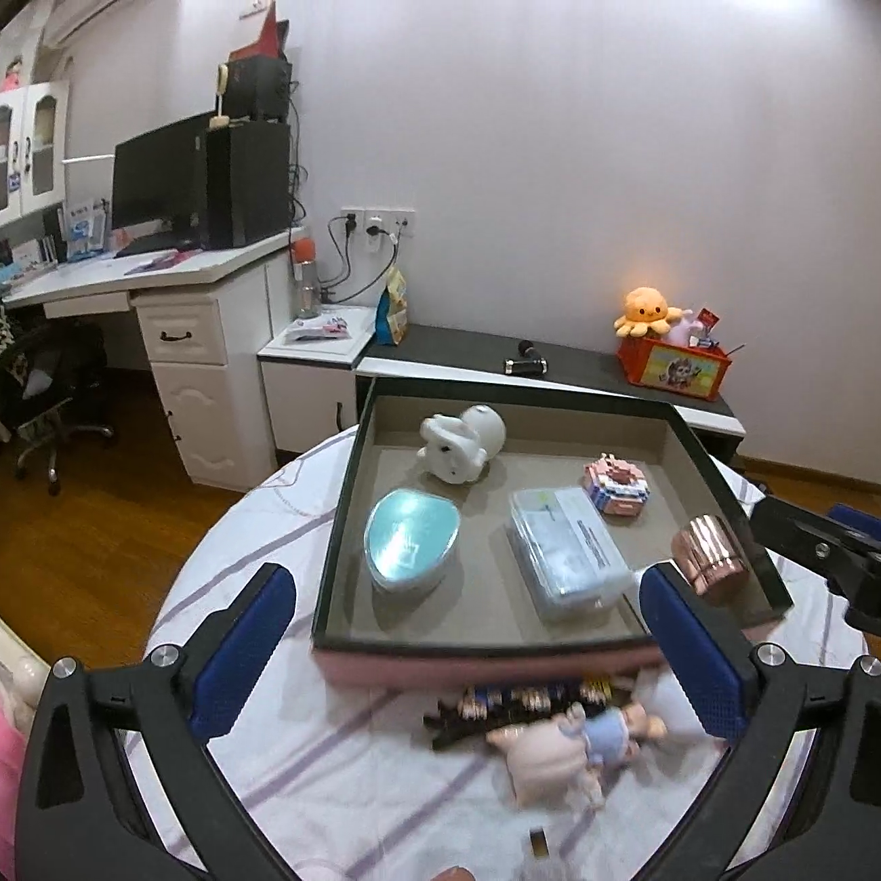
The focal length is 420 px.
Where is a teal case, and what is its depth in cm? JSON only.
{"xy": [410, 539], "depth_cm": 23.7}
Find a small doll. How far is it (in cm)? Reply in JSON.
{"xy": [562, 746], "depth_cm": 15.3}
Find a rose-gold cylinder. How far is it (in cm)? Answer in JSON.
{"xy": [711, 553], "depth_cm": 24.2}
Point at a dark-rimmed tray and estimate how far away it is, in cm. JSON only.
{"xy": [677, 480], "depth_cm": 34.4}
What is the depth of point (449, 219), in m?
1.161
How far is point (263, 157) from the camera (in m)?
0.868
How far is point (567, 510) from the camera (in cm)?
27.2
